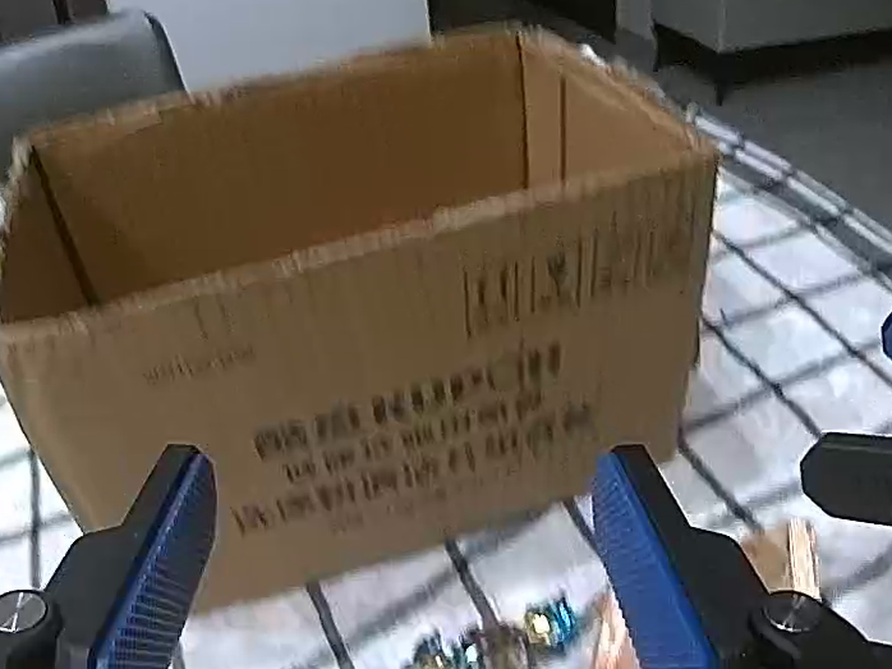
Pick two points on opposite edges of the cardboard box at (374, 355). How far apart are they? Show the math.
Real size ≈ 20.3 cm
Opposite edges: (310, 71), (418, 548)
Size in pixels = √((418 − 310)² + (548 − 71)²) = 489 px
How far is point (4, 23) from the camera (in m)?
1.42
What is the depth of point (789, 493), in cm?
29.7
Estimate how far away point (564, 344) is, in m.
0.26
